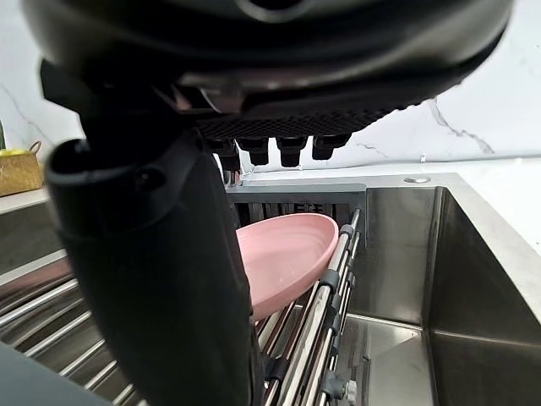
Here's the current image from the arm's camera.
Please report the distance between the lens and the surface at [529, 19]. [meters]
0.324 meters
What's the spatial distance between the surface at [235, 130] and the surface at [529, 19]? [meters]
0.495 meters
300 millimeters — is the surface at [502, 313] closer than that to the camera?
yes
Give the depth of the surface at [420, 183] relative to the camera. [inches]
12.6 inches
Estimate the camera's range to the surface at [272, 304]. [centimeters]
16.9 centimeters
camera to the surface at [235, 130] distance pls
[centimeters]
7.3 centimeters
